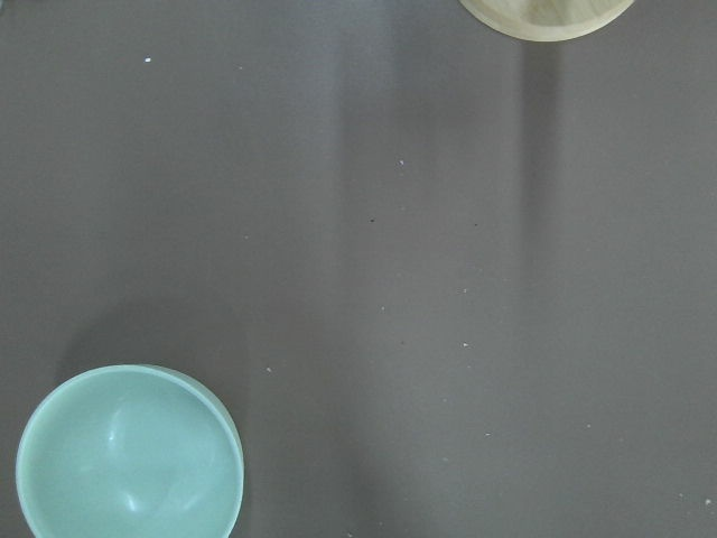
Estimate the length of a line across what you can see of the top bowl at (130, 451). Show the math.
Real span ≈ 13.2 cm
Edge pixels: (18, 451), (241, 451)
Span in the image = 241 - 18 = 223 px
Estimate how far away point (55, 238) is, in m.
0.35
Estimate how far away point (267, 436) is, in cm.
35.8
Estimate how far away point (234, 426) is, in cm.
33.3
